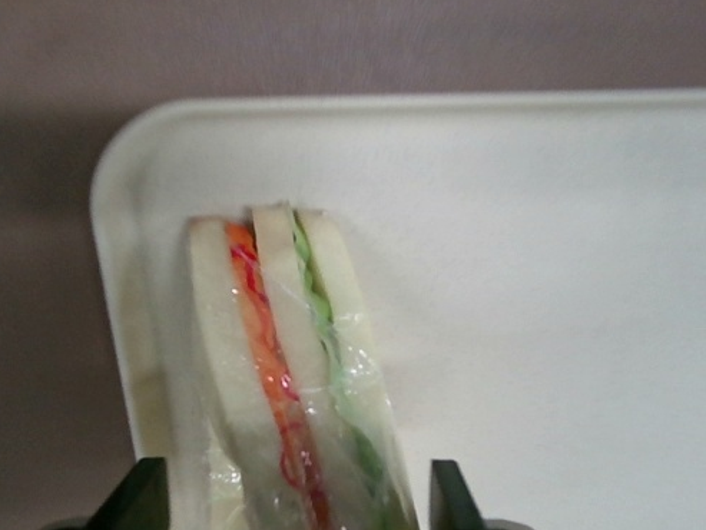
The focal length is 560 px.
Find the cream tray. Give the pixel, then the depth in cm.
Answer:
[569, 305], 22.3 cm

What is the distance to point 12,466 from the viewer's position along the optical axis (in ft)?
0.651

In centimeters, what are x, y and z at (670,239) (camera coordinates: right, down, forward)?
(12.6, -1.0, 22.3)

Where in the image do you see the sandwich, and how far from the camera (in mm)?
[297,377], 156 mm

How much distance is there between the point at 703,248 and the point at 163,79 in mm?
213

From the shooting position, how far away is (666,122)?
208 millimetres

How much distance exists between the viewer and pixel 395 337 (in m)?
0.211

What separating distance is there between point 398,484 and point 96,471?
12.6 centimetres

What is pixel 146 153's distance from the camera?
0.173m

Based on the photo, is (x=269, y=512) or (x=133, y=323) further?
(x=133, y=323)

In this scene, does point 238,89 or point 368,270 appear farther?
point 368,270

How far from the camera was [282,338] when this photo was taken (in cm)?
16.1

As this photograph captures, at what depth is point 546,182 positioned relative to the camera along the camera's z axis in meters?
0.206

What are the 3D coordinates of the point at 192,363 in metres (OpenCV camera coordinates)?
(-0.057, 0.035, 0.194)

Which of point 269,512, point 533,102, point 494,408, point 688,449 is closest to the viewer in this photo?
point 269,512

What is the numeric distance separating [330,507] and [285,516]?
12 millimetres

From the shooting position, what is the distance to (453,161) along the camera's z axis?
197mm

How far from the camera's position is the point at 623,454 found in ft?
0.821

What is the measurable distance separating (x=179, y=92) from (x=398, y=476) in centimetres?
13.3
